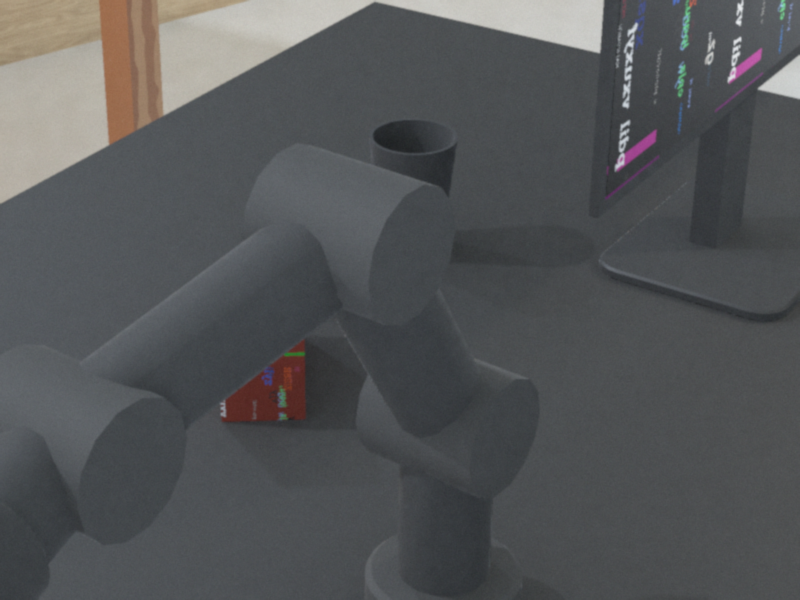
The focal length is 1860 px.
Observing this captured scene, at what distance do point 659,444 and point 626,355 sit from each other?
0.126 meters

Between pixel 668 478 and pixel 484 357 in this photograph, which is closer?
pixel 668 478

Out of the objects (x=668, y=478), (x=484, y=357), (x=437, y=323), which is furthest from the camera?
(x=484, y=357)

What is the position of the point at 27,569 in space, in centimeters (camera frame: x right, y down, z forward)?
(-16.6, 12.0, 83.0)

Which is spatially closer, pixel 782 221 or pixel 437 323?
pixel 437 323

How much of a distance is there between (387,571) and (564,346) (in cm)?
36.7

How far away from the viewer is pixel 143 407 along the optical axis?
0.878 m

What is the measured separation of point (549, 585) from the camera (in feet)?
3.971

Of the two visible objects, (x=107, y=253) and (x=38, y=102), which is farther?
(x=38, y=102)

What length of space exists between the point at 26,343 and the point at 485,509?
19.55 inches

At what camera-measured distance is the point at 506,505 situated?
128.8 centimetres

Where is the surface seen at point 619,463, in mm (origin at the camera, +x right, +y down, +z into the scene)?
(157, 117, 1335)

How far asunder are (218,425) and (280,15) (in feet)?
10.734

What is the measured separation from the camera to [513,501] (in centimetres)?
129.2

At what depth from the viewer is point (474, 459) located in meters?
1.068

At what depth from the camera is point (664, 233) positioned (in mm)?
1630

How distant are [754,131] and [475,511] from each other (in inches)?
33.27

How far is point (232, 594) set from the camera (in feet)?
3.930

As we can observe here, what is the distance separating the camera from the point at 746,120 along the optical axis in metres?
1.581

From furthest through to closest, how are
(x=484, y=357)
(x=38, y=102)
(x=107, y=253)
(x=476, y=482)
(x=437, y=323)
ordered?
(x=38, y=102)
(x=107, y=253)
(x=484, y=357)
(x=476, y=482)
(x=437, y=323)

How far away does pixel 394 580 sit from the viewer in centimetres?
115.6

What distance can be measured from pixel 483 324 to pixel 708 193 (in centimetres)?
23.8

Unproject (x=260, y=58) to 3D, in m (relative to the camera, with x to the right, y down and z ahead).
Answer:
(-0.322, -0.557, 4.297)
